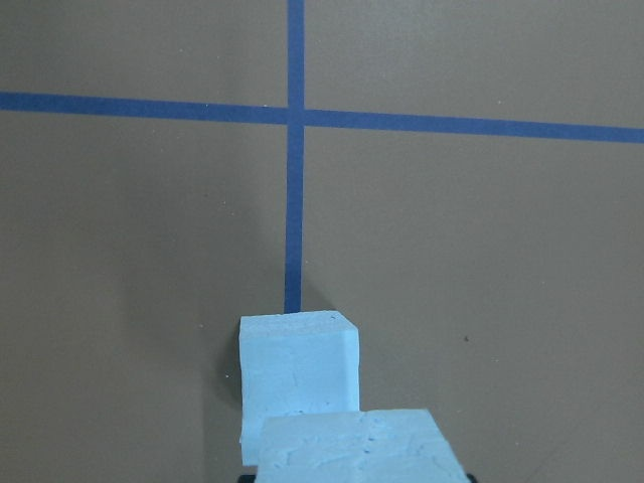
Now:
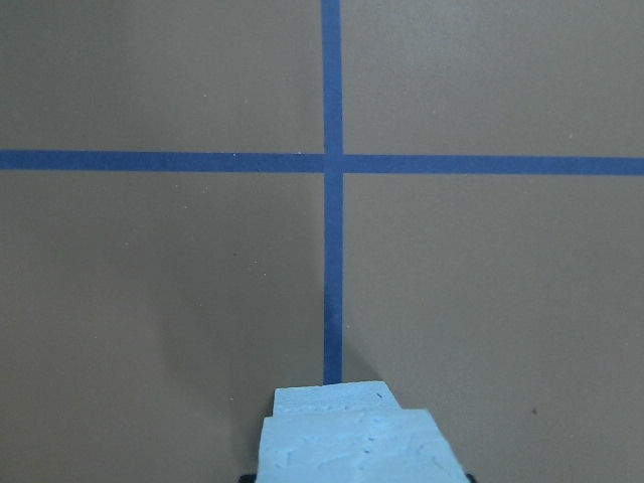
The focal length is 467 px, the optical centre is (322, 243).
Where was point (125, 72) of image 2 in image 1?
[107, 25]
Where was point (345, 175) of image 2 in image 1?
[306, 128]
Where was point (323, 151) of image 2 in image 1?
[286, 105]
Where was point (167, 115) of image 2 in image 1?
[145, 66]
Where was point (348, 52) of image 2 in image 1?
[310, 19]
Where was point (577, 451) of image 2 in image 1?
[501, 373]
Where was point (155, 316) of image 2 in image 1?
[131, 249]
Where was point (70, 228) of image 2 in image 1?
[53, 166]
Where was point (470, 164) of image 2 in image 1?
[414, 123]
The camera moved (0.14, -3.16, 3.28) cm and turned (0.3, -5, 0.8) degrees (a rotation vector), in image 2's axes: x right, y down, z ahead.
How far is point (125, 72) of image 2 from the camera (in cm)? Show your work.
Same point in image 1: (107, 25)
Lens distortion: small
Corrected for the turn = (107, 25) rotated by (-0.3, 5, -0.8) degrees = (152, 38)
Disparity in y = 38 - 72 = -34 px
Pixels from centre = 38 - 243 = -205 px
Depth = (focal length · move down - pixels from centre · move ahead) / disparity = (467 · (-3.16) - (-205) · 3.28) / (-34) = (-1475.72 - (-672.4)) / (-34) = -803.32 / (-34) = 23.6 cm
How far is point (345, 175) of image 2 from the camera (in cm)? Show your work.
Same point in image 1: (306, 128)
Lens distortion: small
Corrected for the turn = (306, 128) rotated by (-0.3, 5, -0.8) degrees = (345, 130)
Disparity in y = 130 - 175 = -45 px
Pixels from centre = 130 - 243 = -113 px
Depth = (focal length · move down - pixels from centre · move ahead) / disparity = (467 · (-3.16) - (-113) · 3.28) / (-45) = (-1475.72 - (-370.64)) / (-45) = -1105.08 / (-45) = 24.6 cm
